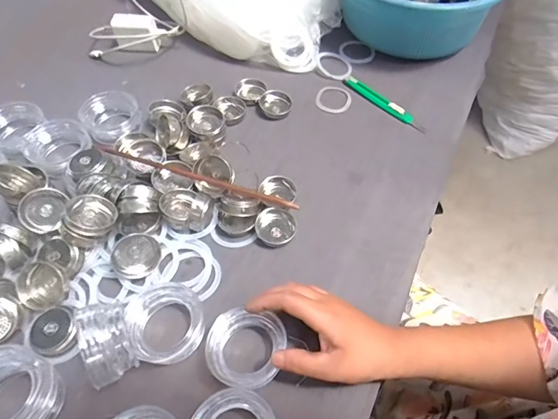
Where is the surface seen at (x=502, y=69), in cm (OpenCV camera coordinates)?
(73.4, -45.7, 123.6)

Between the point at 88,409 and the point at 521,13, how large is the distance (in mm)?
1318

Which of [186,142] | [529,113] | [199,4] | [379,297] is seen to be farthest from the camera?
[529,113]

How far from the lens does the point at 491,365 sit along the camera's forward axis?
32.6 cm

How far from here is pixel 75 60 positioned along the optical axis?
73.2cm

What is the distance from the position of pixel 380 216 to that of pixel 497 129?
120.2cm

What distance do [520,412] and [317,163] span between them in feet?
1.138

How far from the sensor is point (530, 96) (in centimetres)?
126.4

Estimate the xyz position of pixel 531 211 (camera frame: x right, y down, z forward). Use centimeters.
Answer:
(83.6, 0.9, 125.7)

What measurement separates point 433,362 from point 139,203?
0.328 meters

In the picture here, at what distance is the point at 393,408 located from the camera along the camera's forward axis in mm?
472

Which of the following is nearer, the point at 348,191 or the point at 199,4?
the point at 348,191

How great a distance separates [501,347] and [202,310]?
10.73 inches

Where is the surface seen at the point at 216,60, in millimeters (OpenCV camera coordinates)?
(-92, -230, 640)

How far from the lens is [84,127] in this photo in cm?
54.1

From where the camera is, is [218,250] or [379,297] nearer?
[379,297]

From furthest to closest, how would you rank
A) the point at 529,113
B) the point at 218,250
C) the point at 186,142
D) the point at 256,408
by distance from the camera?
the point at 529,113 > the point at 186,142 > the point at 218,250 > the point at 256,408

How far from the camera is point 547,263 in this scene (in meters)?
1.149

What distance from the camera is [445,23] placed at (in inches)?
21.55

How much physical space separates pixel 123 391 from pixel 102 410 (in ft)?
0.064

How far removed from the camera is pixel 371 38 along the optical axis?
62.2 centimetres

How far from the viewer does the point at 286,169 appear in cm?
50.6

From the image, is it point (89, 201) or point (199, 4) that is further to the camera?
point (199, 4)
